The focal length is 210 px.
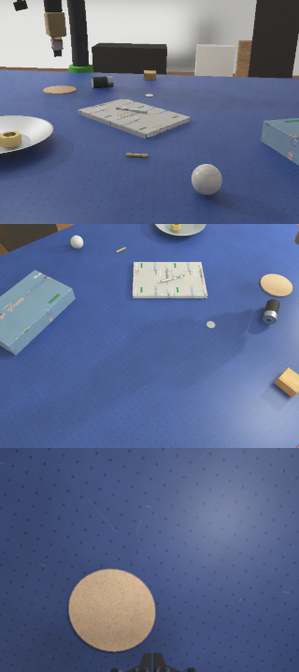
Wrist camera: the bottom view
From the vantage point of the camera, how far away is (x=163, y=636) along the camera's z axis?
0.226m

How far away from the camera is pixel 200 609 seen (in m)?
0.221

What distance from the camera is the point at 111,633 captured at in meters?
0.223

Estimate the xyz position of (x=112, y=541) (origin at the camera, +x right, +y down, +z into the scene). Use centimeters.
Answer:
(-3.7, -1.7, 21.6)

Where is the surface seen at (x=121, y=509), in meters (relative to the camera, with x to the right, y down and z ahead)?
(-0.026, -0.047, 0.212)

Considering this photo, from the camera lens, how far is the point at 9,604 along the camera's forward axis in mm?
228

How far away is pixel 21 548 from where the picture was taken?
22.0 centimetres

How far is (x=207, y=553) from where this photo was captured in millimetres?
214

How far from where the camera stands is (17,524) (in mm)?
217

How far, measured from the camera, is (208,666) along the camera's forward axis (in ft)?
0.750

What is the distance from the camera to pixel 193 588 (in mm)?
219

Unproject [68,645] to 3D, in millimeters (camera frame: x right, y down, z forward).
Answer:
(-90, 95, 231)
